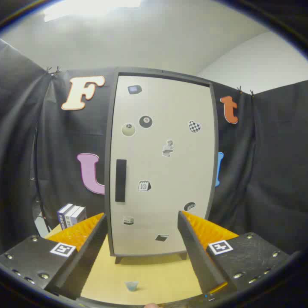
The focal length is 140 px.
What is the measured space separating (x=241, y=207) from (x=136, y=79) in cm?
127.8

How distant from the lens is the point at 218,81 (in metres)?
1.409

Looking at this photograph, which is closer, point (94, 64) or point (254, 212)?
point (254, 212)

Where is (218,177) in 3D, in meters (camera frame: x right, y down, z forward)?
(0.506, 0.205, 0.995)

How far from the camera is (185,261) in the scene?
18.80 inches

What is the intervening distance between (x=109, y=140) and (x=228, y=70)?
1.748 m

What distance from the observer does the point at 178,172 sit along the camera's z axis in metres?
0.427

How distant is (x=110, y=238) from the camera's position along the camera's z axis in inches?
15.46

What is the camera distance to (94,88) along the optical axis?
0.777 metres

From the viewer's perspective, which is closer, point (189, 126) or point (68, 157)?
point (189, 126)

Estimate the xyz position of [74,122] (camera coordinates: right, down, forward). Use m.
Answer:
(-0.500, -0.235, 0.778)

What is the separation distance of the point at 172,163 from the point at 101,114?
622 mm

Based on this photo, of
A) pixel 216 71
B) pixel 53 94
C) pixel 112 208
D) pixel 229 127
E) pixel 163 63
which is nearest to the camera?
pixel 112 208

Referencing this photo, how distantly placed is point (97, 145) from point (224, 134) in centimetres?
91.8

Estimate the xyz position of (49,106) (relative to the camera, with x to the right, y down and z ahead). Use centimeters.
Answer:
(-72.4, -39.9, 72.9)

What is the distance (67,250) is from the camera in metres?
0.053

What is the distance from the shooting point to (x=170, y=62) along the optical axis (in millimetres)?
1700

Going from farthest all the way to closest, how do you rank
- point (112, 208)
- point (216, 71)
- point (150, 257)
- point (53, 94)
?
point (216, 71)
point (53, 94)
point (150, 257)
point (112, 208)

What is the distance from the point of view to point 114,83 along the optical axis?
387mm

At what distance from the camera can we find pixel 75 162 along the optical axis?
2.603 feet

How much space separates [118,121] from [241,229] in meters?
1.321

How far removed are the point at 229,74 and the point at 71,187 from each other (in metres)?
2.007

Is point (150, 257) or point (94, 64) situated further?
point (94, 64)
